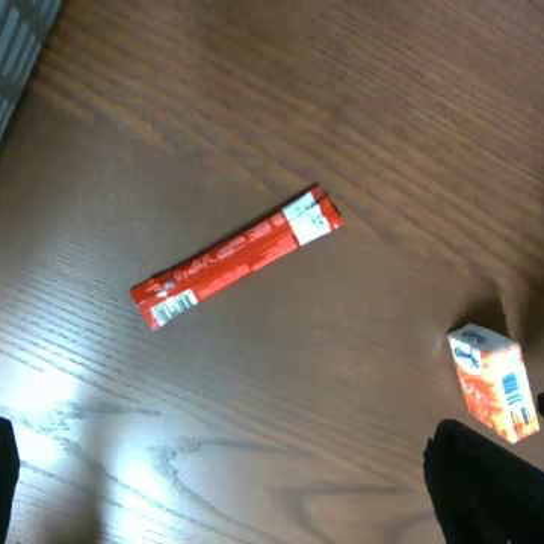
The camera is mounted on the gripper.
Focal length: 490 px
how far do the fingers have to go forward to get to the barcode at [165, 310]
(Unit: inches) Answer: 9.3
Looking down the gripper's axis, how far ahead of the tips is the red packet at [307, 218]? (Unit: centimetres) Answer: 26.4
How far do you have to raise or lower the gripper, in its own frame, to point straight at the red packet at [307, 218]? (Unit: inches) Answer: down 1.9
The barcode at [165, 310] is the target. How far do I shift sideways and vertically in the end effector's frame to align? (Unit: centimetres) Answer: left 3.8, then down 11.0
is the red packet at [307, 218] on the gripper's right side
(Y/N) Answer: Y
